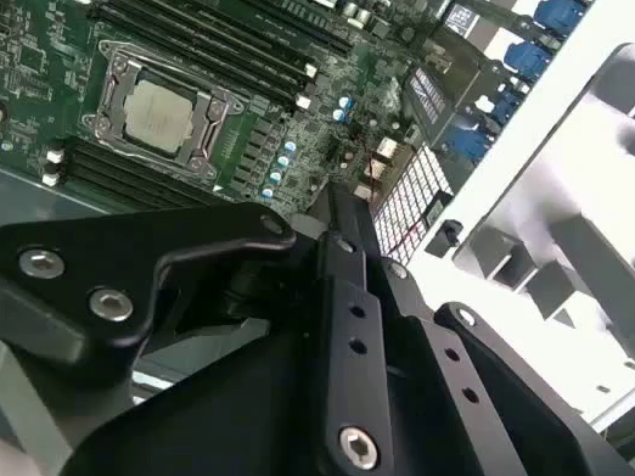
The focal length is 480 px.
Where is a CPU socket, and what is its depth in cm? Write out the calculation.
Position in the image: (157, 113)
Endpoints: (139, 158), (177, 62)
Size in pixels = √((177 - 139)² + (158 - 62)²) = 103 px
True size ≈ 7.6 cm
Depth = focal length · true size / size in pixels = 480 · 7.6 / 103 = 35.4 cm
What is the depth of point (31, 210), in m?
0.344
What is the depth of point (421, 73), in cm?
29.5
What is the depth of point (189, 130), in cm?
34.2
